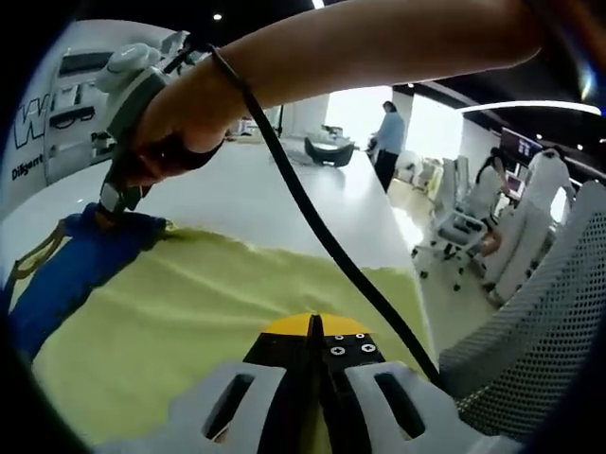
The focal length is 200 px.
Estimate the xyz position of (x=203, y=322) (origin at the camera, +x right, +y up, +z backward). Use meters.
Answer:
(-0.065, -0.059, -0.103)

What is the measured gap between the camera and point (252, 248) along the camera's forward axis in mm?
176

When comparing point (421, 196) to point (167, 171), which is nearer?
point (167, 171)

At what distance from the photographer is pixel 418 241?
200.4 centimetres

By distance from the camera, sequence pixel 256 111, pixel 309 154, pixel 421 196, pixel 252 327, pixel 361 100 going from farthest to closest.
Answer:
pixel 361 100, pixel 421 196, pixel 309 154, pixel 252 327, pixel 256 111

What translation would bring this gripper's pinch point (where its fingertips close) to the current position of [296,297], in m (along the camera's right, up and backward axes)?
(-0.005, 0.000, -0.013)

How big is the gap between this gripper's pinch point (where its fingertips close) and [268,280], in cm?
3.8

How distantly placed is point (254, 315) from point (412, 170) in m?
5.456

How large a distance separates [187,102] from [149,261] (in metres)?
0.134

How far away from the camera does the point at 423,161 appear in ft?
14.158

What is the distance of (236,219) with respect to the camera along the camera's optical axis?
0.227 metres

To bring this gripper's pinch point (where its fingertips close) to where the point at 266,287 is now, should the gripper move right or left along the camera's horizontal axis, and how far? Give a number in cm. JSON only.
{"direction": "left", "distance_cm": 2.8}

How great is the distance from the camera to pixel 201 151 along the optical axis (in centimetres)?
12.3

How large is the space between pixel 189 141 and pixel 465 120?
6020 mm

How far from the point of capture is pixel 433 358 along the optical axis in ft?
0.308

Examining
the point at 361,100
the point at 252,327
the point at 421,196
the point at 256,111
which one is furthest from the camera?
the point at 361,100

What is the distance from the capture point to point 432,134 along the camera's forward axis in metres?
4.179

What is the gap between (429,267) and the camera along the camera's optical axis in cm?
157.1

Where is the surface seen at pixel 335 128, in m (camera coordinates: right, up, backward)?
(0.552, 1.945, -3.612)

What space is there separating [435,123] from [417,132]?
621 mm

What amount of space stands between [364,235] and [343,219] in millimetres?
43

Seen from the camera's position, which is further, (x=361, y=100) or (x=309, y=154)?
(x=361, y=100)

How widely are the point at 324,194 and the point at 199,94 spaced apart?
0.292m

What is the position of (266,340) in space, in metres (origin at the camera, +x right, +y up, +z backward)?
(-0.019, -0.052, -0.079)

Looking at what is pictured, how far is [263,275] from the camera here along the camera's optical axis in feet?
0.502

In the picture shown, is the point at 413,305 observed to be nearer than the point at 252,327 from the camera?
No

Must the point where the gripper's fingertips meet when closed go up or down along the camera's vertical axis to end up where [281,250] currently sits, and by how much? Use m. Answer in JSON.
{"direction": "up", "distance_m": 0.029}
